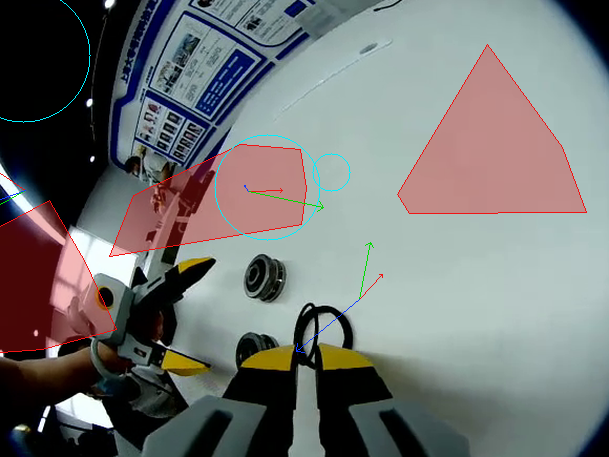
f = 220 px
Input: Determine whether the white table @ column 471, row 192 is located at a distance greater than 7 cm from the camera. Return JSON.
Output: {"value": true}
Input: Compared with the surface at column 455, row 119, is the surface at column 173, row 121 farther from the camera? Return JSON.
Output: {"value": true}
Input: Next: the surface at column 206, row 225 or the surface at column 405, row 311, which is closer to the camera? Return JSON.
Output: {"value": "surface at column 405, row 311"}
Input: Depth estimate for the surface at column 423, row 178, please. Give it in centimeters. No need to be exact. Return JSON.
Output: {"value_cm": 13}
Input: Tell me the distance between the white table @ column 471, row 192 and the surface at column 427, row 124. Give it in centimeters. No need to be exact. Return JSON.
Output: {"value_cm": 8}
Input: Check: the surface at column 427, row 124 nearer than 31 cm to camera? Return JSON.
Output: {"value": true}
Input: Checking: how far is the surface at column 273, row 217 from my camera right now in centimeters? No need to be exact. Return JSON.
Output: {"value_cm": 26}
